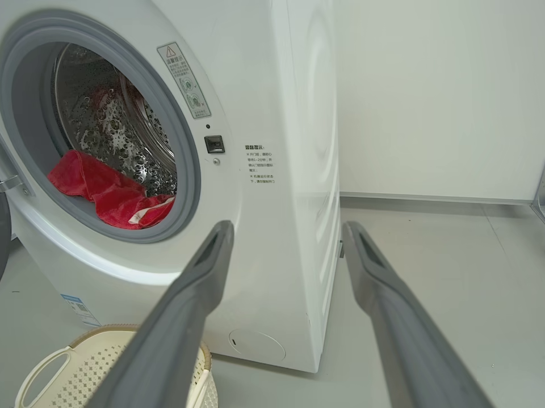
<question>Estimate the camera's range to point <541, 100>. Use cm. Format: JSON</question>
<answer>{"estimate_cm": 68.7}</answer>
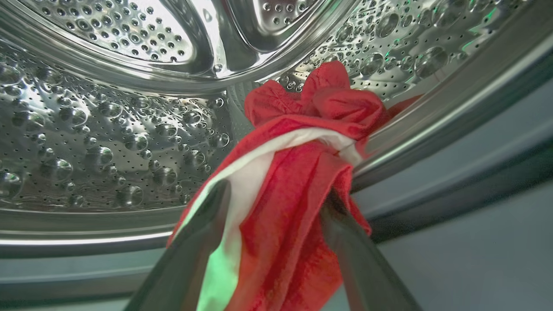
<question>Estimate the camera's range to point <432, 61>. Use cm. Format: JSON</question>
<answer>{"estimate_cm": 22.2}</answer>
